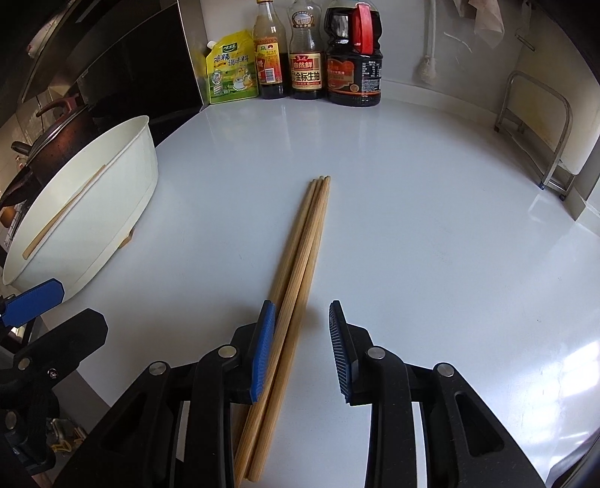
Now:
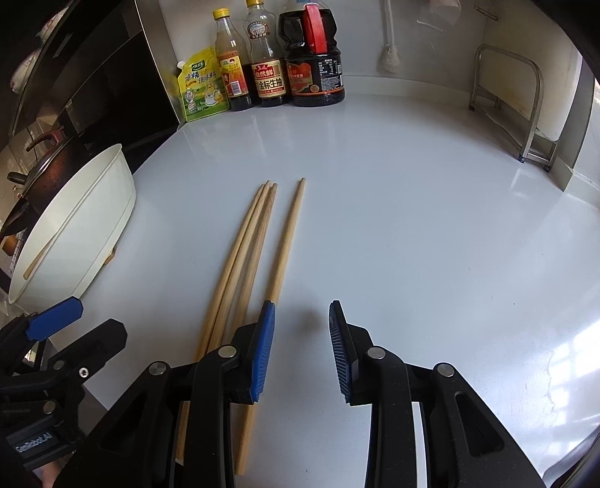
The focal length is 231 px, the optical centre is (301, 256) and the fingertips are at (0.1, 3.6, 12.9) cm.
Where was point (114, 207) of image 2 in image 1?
[138, 184]
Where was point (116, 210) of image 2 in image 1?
[139, 187]
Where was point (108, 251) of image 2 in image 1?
[125, 233]
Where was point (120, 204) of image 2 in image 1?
[144, 181]
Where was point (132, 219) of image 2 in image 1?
[153, 200]
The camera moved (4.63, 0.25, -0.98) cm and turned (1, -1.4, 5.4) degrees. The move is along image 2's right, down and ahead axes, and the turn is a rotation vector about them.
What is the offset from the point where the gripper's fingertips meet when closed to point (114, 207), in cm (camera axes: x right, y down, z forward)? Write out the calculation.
In image 1: (138, 184)
Lens distortion: too large to triangulate
Depth by eye ≈ 19.3 cm
Right of the camera ≈ -21.0 cm
Down from the camera ≈ -5.5 cm
Offset = (right, down, depth) − fingertips = (-21.0, -5.5, 19.3) − (0.1, 3.6, 12.9) = (-21.1, -9.1, 6.4) cm
Between the fingers? no
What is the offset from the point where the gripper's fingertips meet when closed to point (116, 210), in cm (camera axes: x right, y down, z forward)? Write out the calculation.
In image 1: (139, 187)
Lens distortion: too large to triangulate
Depth by eye ≈ 19.6 cm
Right of the camera ≈ -21.0 cm
Down from the camera ≈ -5.2 cm
Offset = (right, down, depth) − fingertips = (-21.0, -5.2, 19.6) − (0.1, 3.6, 12.9) = (-21.1, -8.8, 6.7) cm
Between the fingers? no
